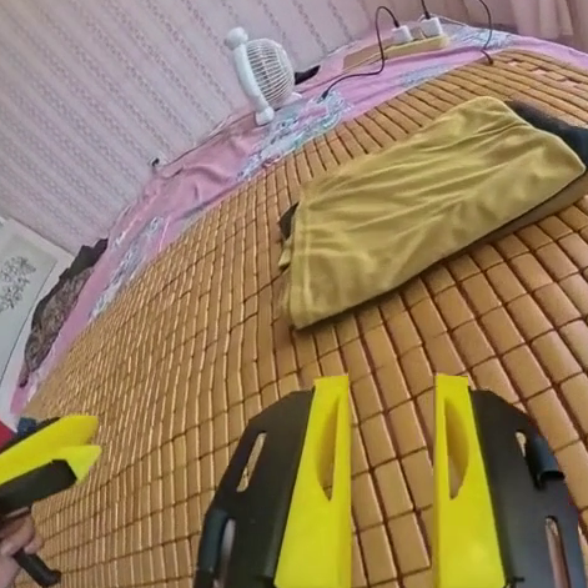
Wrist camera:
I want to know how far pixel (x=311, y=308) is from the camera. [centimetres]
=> ~35.0 centimetres
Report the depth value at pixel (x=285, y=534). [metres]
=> ~0.061 metres
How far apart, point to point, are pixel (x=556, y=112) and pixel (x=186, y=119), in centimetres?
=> ~169.1 centimetres
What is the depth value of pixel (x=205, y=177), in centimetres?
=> ~103.6 centimetres
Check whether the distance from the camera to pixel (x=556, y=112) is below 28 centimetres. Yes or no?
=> No
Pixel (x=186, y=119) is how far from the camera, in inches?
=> ~66.0 inches
